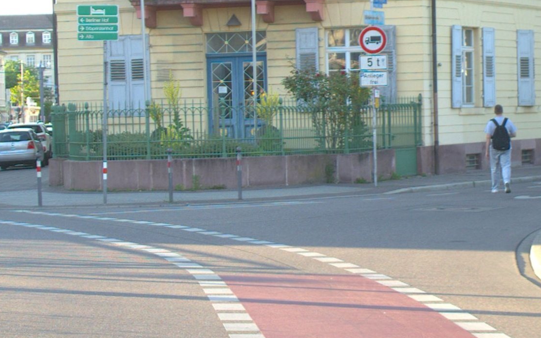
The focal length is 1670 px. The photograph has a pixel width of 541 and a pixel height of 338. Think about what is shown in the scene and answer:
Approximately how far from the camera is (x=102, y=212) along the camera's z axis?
3087 centimetres

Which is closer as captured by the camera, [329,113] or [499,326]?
[499,326]

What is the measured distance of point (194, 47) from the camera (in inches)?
1638

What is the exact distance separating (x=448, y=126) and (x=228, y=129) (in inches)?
217

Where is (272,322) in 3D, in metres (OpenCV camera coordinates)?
(0.02, 1.27, 14.00)

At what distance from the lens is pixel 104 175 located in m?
35.1

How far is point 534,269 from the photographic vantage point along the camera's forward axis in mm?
18848

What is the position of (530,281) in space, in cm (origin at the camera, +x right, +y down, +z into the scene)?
(275, 118, 1771)

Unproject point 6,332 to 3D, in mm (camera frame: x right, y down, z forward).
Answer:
(-2043, 1254, 12882)

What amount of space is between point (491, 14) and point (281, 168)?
394 inches

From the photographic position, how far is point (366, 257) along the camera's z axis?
20.3 m

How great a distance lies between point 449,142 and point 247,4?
19.4 ft

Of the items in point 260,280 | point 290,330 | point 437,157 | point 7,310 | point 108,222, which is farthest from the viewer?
point 437,157

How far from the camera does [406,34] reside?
40045 mm

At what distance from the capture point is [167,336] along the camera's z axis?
42.3ft

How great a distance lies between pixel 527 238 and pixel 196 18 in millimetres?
19684

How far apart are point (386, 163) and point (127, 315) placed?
23773 mm

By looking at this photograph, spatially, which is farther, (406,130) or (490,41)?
(490,41)

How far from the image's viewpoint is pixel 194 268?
18.6 metres

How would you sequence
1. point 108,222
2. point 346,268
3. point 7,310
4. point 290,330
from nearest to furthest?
point 290,330
point 7,310
point 346,268
point 108,222

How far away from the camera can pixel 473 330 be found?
13.6 m

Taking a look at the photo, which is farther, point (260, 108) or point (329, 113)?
point (260, 108)

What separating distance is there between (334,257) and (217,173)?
1434cm
